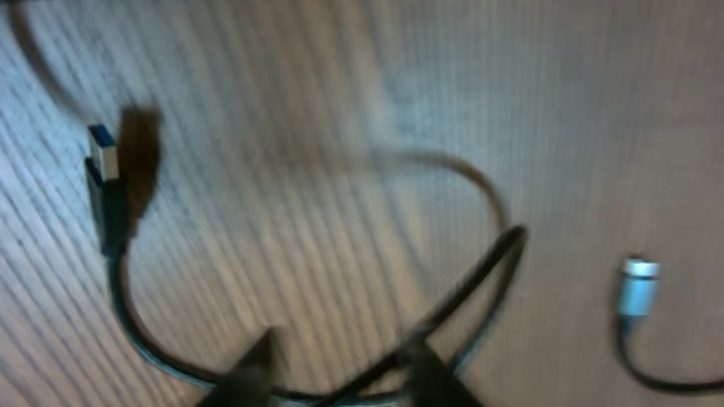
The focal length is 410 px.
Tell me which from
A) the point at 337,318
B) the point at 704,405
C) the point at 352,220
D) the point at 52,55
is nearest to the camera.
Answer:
the point at 52,55

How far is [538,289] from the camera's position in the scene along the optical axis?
0.590ft

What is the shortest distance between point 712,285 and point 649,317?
0.099 feet

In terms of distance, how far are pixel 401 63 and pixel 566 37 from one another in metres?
0.052

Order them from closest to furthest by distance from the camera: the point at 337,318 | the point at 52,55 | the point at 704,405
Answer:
1. the point at 52,55
2. the point at 337,318
3. the point at 704,405

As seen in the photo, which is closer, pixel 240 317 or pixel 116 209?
pixel 116 209

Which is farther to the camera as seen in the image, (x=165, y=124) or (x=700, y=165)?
(x=700, y=165)

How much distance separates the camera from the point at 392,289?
0.556 ft

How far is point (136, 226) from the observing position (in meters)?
0.141

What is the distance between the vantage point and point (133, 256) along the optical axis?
0.479ft

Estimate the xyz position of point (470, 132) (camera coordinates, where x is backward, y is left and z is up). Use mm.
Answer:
(-140, -37, 24)

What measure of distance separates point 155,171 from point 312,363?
109 millimetres

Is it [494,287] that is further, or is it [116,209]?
[494,287]

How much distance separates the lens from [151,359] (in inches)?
6.69

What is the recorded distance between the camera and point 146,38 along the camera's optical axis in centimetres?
11.3

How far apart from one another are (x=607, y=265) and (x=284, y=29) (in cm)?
16.2

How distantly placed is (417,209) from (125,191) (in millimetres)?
98

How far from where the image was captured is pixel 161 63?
0.117 metres

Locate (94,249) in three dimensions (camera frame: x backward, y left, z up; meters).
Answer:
(-0.143, 0.096, -0.017)

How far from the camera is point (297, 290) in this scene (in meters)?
0.163

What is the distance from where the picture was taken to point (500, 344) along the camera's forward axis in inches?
7.63

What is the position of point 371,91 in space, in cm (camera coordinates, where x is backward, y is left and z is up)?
(-12.9, -0.3, 3.5)

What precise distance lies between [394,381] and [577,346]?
3.60 inches
